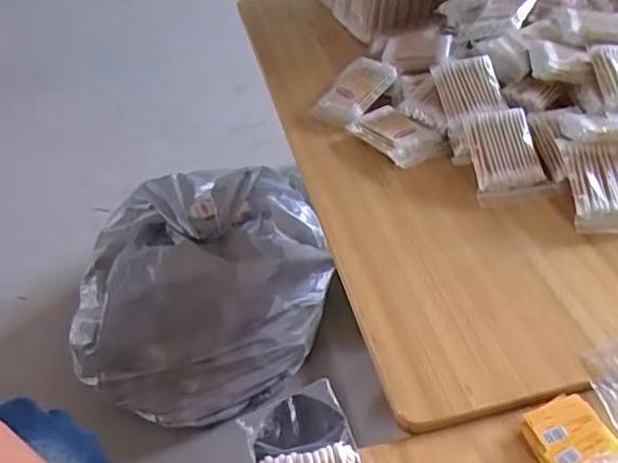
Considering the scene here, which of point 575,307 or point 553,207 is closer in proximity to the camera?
point 575,307

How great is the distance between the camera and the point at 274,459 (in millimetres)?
353

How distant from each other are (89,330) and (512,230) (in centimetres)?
75.4

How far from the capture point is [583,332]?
0.401 meters

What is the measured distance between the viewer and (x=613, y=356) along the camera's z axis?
384 mm

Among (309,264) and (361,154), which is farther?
(309,264)

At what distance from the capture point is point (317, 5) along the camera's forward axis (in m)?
0.729

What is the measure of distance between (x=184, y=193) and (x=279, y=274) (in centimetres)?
22.0

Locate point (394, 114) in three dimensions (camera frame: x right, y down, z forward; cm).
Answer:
(8.7, -11.8, 60.5)

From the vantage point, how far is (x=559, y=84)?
0.566 m

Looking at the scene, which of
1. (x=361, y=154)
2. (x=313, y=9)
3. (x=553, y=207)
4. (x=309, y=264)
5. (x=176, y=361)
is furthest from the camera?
(x=309, y=264)

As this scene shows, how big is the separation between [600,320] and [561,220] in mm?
99

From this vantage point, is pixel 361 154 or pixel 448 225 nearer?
pixel 448 225

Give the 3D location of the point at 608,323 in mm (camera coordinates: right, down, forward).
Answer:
(204, 63, 406)

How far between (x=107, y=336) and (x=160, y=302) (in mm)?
106

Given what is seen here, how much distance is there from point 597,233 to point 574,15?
0.865 ft

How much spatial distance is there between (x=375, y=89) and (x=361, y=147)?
0.074m

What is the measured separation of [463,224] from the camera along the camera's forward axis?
49.8 cm

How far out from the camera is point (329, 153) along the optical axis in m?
0.588

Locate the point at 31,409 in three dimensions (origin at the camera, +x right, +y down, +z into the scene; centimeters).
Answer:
(-18.0, 11.5, 38.7)

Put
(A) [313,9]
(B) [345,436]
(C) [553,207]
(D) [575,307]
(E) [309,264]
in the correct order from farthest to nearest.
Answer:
(E) [309,264], (A) [313,9], (C) [553,207], (D) [575,307], (B) [345,436]

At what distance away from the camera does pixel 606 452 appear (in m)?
0.333

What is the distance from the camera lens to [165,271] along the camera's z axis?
35.85 inches
